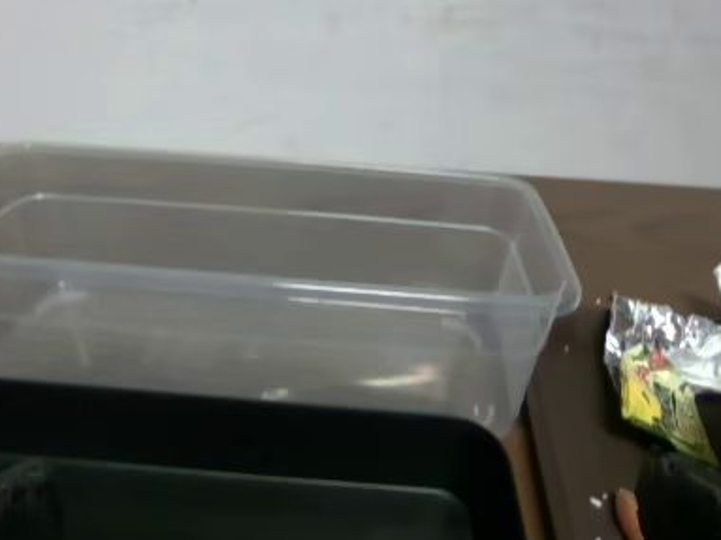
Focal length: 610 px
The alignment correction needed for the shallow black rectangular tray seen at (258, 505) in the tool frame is 1.7 in left and 5.6 in down.
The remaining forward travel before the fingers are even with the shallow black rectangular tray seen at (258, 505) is 5.1 in.
